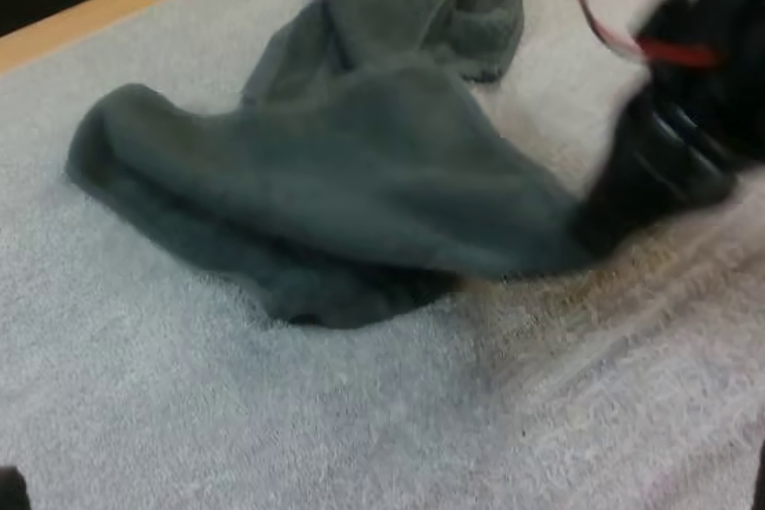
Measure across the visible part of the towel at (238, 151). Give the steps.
Real size: about 23.6 cm
Edges: (88, 191), (468, 91)
Size in pixels = sqrt((468 - 88)^2 + (191 - 91)^2) = 393 px
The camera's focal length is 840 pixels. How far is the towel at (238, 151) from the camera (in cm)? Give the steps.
Depth = focal length * real size / size in pixels = 840 * 23.6 / 393 = 50.4 cm
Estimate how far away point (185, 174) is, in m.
0.478
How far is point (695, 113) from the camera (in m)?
0.285
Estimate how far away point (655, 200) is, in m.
0.311
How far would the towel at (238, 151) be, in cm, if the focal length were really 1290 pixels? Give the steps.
Depth = focal length * real size / size in pixels = 1290 * 23.6 / 393 = 77.5 cm
